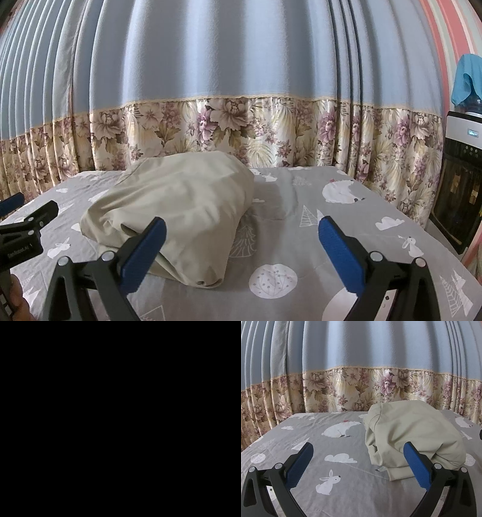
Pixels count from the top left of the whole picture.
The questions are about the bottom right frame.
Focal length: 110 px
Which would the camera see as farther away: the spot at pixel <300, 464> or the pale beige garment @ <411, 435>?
the pale beige garment @ <411, 435>
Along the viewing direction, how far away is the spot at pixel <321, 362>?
570 millimeters
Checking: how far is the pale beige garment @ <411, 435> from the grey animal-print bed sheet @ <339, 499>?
179 millimeters
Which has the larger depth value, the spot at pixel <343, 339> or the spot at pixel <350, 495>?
the spot at pixel <343, 339>
